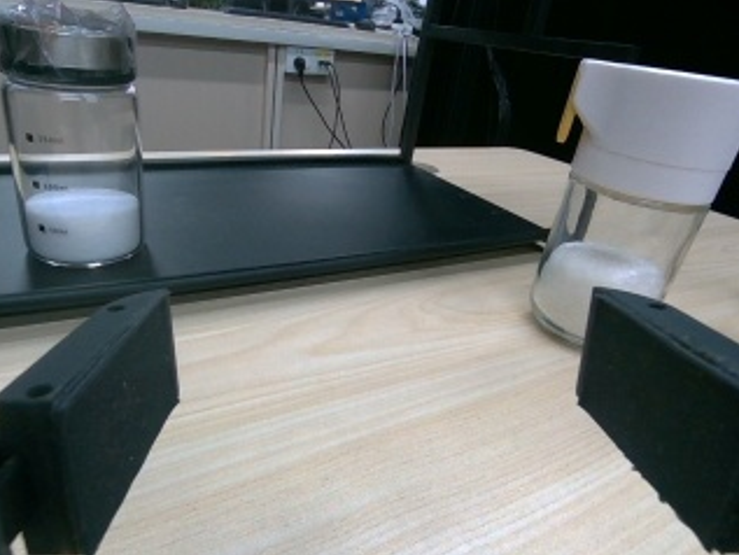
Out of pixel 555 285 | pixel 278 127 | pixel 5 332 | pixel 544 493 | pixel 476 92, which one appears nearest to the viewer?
pixel 544 493

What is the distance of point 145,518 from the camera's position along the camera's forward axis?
0.459ft

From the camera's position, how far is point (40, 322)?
212 millimetres

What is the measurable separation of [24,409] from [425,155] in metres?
0.601

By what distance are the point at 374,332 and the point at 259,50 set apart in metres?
1.523

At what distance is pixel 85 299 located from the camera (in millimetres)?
215

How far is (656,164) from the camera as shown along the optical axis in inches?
8.28

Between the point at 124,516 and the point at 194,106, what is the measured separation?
158.6cm

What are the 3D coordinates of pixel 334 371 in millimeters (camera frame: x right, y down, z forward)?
(-15, 40, 214)

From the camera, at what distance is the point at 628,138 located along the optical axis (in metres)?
0.212

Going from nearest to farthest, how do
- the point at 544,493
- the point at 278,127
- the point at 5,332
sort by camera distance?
1. the point at 544,493
2. the point at 5,332
3. the point at 278,127

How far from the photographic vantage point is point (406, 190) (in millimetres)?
427

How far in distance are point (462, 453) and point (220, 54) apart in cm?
158.0

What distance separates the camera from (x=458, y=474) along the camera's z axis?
0.570ft

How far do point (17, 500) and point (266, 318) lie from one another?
0.607 feet

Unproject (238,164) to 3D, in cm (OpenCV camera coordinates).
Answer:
(-11.1, -9.6, 42.3)

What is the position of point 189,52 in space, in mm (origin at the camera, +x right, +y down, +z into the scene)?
(-531, -664, 1456)

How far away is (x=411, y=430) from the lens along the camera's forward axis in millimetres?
189

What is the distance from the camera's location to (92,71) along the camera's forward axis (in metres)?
0.205

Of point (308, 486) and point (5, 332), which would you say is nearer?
point (308, 486)

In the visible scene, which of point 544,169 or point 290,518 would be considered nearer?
point 290,518

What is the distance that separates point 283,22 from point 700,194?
5.432 ft

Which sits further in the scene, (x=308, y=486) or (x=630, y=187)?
(x=630, y=187)
